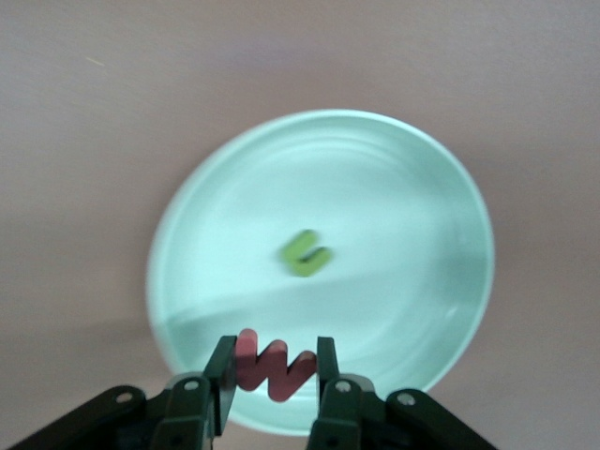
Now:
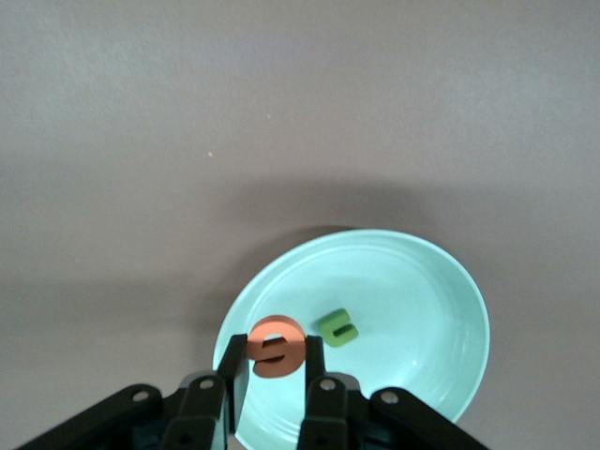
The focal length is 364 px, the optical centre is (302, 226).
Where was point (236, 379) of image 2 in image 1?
on the gripper
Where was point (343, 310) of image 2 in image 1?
[310, 231]
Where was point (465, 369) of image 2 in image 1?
[471, 279]
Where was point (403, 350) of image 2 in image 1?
[393, 269]
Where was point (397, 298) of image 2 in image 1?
[373, 206]
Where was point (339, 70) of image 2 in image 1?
out of view
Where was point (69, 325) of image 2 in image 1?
out of view
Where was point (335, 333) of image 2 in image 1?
[302, 259]
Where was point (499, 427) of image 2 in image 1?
[525, 346]
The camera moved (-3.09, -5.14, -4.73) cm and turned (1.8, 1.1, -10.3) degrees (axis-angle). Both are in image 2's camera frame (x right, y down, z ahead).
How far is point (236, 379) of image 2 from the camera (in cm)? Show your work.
Match in image 1: it moves with the camera, so can't triangulate
Depth by eye ≈ 13.2 cm
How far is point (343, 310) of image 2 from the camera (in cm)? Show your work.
Match in image 1: (310, 231)
Lens distortion: small
Without the rotation = (310, 231) rotated by (-1.8, -1.1, 10.3) degrees = (301, 243)
Parallax in y = 243 - 310 = -67 px
Pixels from centre = 243 - 226 = 17 px
Depth = (focal length × move down - pixels from centre × move ahead) / parallax = (364 × (-5.14) - 17 × (-4.73)) / (-67) = (-1870.96 - (-80.41)) / (-67) = -1790.55 / (-67) = 26.7 cm
